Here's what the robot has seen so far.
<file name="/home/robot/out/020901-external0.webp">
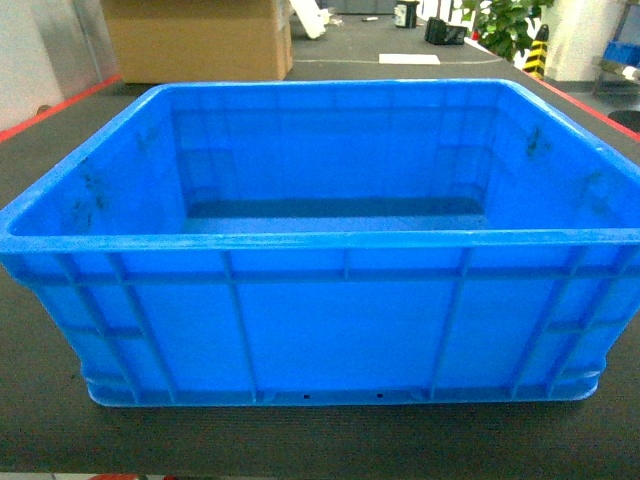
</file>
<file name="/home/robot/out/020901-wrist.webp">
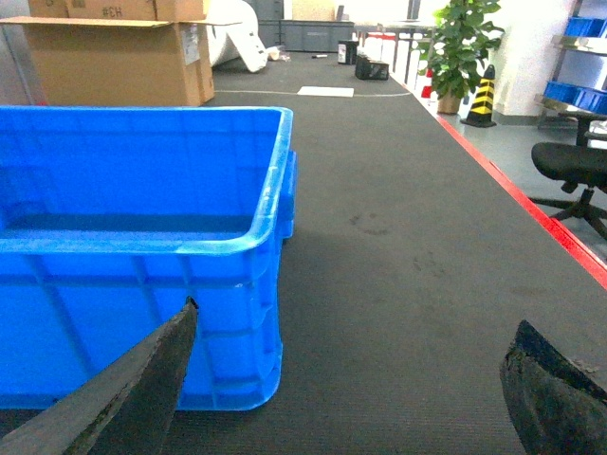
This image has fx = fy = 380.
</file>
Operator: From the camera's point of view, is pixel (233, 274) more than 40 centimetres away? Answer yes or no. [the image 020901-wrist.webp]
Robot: no
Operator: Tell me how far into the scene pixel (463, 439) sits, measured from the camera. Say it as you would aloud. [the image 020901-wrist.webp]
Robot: thirty centimetres
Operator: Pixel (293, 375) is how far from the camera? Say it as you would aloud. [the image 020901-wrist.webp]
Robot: thirty-five centimetres
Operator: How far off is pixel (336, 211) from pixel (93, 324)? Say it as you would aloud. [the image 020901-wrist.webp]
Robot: forty-three centimetres
